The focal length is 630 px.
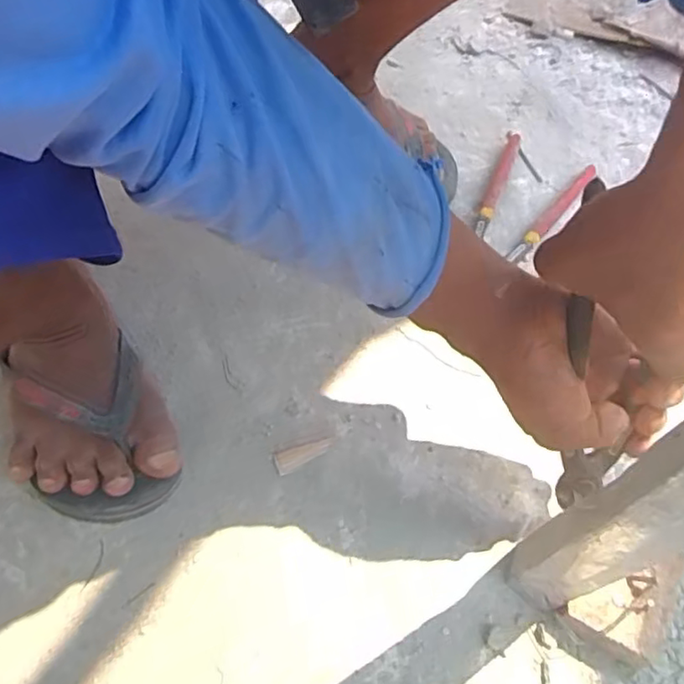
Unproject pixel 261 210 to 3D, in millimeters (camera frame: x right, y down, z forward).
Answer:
(-33, -54, 260)

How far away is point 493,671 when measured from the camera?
0.388m

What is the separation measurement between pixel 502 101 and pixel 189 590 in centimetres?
57.9

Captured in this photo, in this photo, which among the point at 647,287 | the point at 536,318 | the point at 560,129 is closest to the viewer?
the point at 647,287

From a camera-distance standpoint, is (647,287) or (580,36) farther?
(580,36)

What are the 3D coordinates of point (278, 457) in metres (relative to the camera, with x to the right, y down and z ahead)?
(-0.046, 0.083, 0.453)

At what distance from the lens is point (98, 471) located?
41.7 cm

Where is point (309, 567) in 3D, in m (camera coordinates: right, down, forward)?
(-0.022, 0.150, 0.418)

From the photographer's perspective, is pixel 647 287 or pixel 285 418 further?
pixel 285 418

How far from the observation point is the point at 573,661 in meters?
0.393

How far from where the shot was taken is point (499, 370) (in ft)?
1.122

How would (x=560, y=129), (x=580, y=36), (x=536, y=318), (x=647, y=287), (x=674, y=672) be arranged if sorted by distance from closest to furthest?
(x=647, y=287) → (x=536, y=318) → (x=674, y=672) → (x=560, y=129) → (x=580, y=36)

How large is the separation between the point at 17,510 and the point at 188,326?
181 mm

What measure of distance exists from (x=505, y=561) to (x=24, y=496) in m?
0.329

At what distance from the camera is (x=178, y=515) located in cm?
43.0

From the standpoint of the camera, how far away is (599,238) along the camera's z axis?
0.867ft

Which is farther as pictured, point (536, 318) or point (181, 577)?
point (181, 577)

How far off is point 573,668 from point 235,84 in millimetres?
386

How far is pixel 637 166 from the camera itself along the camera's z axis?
64.1 cm

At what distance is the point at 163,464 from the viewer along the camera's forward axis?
0.425 metres

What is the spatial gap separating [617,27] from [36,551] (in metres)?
0.790

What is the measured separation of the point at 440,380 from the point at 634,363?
0.162 m

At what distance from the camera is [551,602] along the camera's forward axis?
1.297 ft
